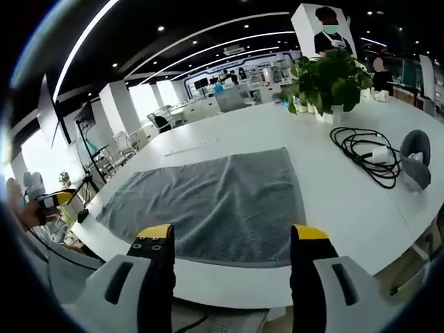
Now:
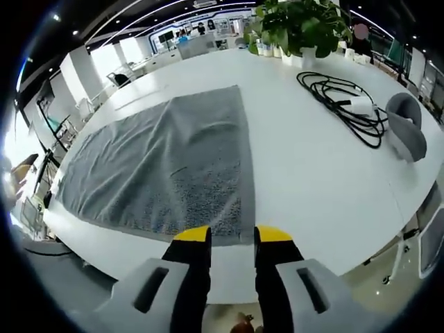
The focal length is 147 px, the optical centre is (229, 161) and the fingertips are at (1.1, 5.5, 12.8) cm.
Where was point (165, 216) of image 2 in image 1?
[242, 249]
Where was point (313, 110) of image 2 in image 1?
[343, 166]
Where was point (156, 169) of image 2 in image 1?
[231, 216]
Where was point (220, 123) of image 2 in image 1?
[279, 183]
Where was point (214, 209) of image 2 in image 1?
[281, 243]
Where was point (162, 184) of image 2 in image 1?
[238, 227]
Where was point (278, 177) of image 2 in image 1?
[322, 221]
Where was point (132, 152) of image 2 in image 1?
[201, 199]
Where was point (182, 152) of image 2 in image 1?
[251, 204]
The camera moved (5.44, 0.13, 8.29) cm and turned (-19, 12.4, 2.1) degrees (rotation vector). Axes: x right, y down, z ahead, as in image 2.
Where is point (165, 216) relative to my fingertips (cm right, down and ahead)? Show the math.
Match in image 1: (242, 249)
Lens distortion: too large to triangulate
Depth ≈ 15.5 cm
Right of the camera ≈ -7.6 cm
Down from the camera ≈ 6.5 cm
From the fingertips = (right, down, depth) - fingertips = (-7.6, 6.5, 15.5) - (1.1, 5.5, 12.8) = (-8.7, 1.0, 2.7) cm
If I closed now, would that point be between the fingertips? no
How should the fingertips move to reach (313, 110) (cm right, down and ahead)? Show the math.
Match in image 1: (343, 166)
Lens distortion: too large to triangulate
Depth ≈ 23.3 cm
Right of the camera ≈ 16.0 cm
Down from the camera ≈ -9.7 cm
From the fingertips = (right, down, depth) - fingertips = (16.0, -9.7, 23.3) - (1.1, 5.5, 12.8) = (14.9, -15.2, 10.5) cm
If I closed now, would that point be between the fingertips? no
